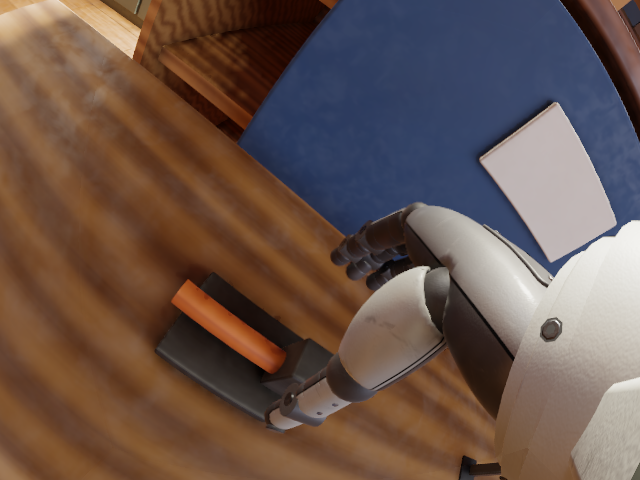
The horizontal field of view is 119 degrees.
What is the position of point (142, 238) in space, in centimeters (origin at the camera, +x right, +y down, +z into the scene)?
(-14.5, -0.1, 22.3)

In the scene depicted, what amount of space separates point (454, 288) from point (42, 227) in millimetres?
268

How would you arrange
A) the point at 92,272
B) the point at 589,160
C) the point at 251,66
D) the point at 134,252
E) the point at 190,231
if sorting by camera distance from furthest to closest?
the point at 251,66 → the point at 589,160 → the point at 190,231 → the point at 134,252 → the point at 92,272

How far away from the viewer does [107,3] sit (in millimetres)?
1351

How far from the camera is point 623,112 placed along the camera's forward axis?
10.07 inches

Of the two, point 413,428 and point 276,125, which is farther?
point 276,125

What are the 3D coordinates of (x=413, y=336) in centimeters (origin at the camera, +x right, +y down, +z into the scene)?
(2.3, 2.4, 7.2)

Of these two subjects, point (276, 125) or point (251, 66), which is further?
point (251, 66)

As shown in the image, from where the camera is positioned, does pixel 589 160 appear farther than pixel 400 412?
Yes

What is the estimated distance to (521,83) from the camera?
31.0 centimetres

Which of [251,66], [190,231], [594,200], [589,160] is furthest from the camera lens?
[251,66]

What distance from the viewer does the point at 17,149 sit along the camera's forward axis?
17.0cm

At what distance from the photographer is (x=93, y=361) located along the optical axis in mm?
158

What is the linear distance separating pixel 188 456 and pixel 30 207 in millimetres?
225

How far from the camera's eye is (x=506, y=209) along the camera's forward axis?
0.434m

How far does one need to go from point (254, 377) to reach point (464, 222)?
0.628 feet

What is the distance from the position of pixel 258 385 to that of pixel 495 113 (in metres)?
0.428

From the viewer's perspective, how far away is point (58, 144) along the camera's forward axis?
0.200 metres

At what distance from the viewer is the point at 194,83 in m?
0.591

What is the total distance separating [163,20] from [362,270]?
0.664m

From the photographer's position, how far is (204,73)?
0.583 metres

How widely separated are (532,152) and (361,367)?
1.401 ft

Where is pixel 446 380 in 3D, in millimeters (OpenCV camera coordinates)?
(171, 190, 361)
